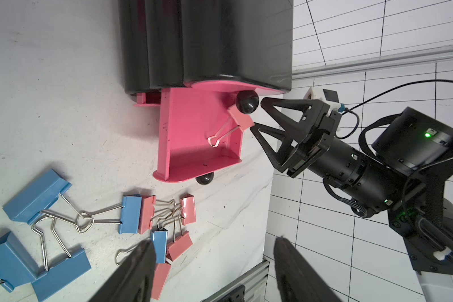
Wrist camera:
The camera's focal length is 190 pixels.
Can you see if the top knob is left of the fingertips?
No
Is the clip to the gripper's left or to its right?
Right
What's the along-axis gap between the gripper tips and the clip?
About 19.2 centimetres
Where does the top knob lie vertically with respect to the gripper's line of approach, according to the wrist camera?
1.6 centimetres up
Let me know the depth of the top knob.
About 24.2 centimetres
